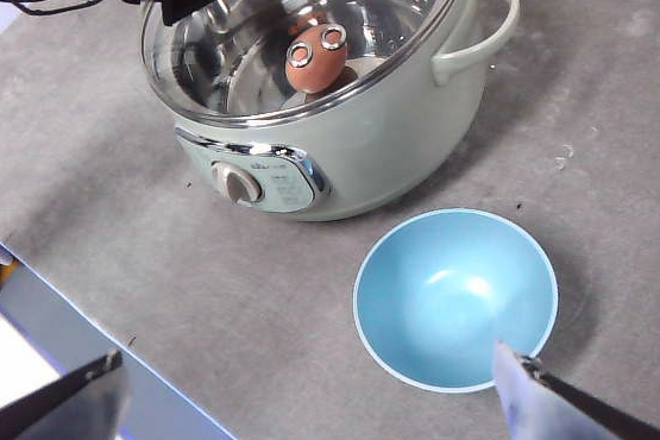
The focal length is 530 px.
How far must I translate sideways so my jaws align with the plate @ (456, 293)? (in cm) Right: 9.8 centimetres.
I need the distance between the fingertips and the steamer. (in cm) 22.6 centimetres.
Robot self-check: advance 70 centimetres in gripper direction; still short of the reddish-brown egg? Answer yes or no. No.
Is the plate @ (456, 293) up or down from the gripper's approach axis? Down.
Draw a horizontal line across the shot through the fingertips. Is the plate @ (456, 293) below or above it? Above.
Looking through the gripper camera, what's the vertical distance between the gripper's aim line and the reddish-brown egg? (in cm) Up: 6.4 centimetres.
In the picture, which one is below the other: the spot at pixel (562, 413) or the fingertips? The spot at pixel (562, 413).
